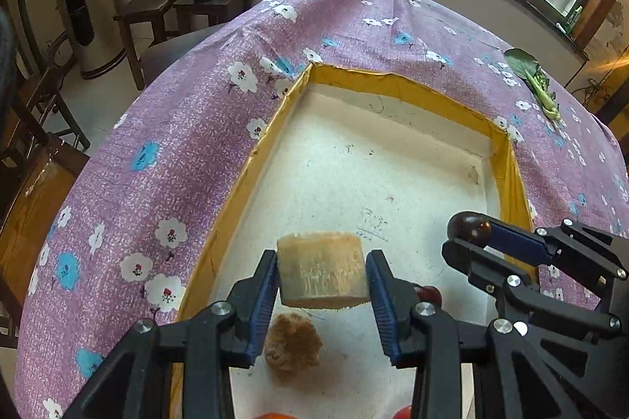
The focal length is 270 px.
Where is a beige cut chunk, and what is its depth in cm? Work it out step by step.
Pixel: (321, 266)
Endpoints: (280, 274), (364, 268)
Apparent size = sqrt((364 - 280)**2 + (274 - 268)**2) = 84 px
Actual size ~ 3.3 cm
Distance from the camera = focal length * actual size / apparent size = 270 * 3.3 / 84 = 10.6 cm
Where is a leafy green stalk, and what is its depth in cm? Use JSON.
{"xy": [521, 61], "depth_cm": 38.6}
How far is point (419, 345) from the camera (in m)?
0.065
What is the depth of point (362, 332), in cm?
13.9
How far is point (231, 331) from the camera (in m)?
0.071
